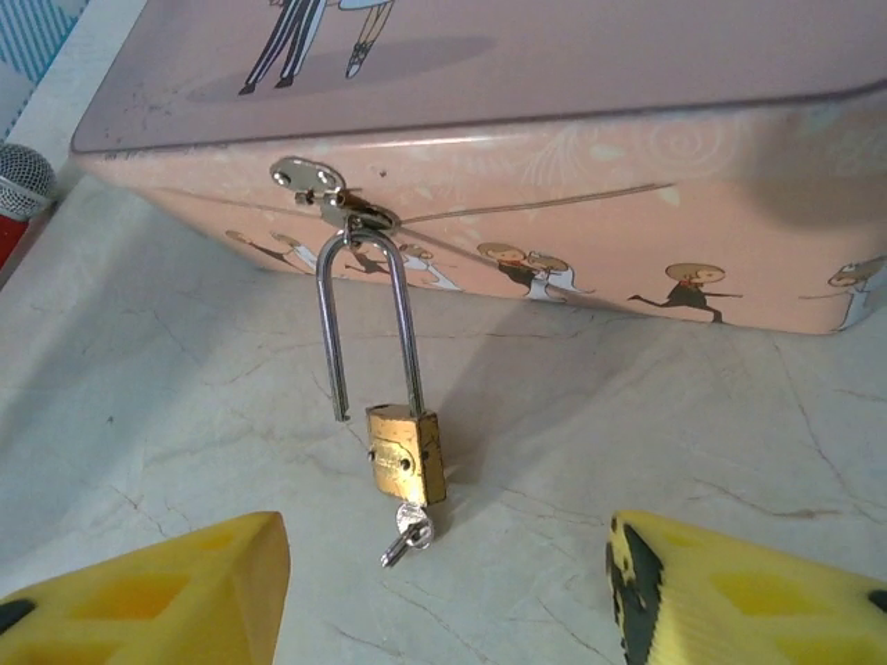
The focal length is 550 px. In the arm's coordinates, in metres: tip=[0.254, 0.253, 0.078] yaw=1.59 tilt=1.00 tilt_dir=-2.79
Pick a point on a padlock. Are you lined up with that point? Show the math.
Padlock: pixel (408, 453)
Going straight down, the gripper lands at: (558, 562)
Offset right in the image ~ -0.034 m
Offset up in the image ~ 0.029 m
Image right, in the arm's axes = (cos(yaw), sin(yaw)) = (cos(1.59), sin(1.59)) = (-0.019, 1.000)
Image up, in the arm's axes = (-sin(yaw), cos(yaw)) = (-1.000, -0.019)
Move = offset right * image right + offset up * image up = -0.034 * (-0.019, 1.000) + 0.029 * (-1.000, -0.019) = (-0.028, -0.035) m
Goal = tip + move = (0.254, 0.253) + (-0.028, -0.035) = (0.226, 0.218) m
Distance to move = sqrt((-0.028)**2 + (-0.035)**2) = 0.045 m
Lined up (within 0.02 m)? 0.045 >= 0.02, so no
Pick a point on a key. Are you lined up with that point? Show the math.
Key: pixel (408, 534)
Going straight down, the gripper lands at: (558, 562)
Offset right in the image ~ -0.045 m
Offset up in the image ~ 0.010 m
Image right, in the arm's axes = (cos(yaw), sin(yaw)) = (cos(1.59), sin(1.59)) = (-0.019, 1.000)
Image up, in the arm's axes = (-sin(yaw), cos(yaw)) = (-1.000, -0.019)
Move = offset right * image right + offset up * image up = -0.045 * (-0.019, 1.000) + 0.010 * (-1.000, -0.019) = (-0.009, -0.045) m
Goal = tip + move = (0.254, 0.253) + (-0.009, -0.045) = (0.245, 0.208) m
Distance to move = sqrt((-0.009)**2 + (-0.045)**2) = 0.046 m
Lined up (within 0.02 m)? 0.046 >= 0.02, so no
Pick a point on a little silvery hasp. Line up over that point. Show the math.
Little silvery hasp: pixel (315, 189)
Going straight down, the gripper lands at: (558, 562)
Offset right in the image ~ -0.032 m
Offset up in the image ~ 0.086 m
Image right, in the arm's axes = (cos(yaw), sin(yaw)) = (cos(1.59), sin(1.59)) = (-0.019, 1.000)
Image up, in the arm's axes = (-sin(yaw), cos(yaw)) = (-1.000, -0.019)
Move = offset right * image right + offset up * image up = -0.032 * (-0.019, 1.000) + 0.086 * (-1.000, -0.019) = (-0.085, -0.034) m
Goal = tip + move = (0.254, 0.253) + (-0.085, -0.034) = (0.169, 0.219) m
Distance to move = sqrt((-0.085)**2 + (-0.034)**2) = 0.092 m
Lined up already (within 0.02 m)? 0.092 >= 0.02, so no
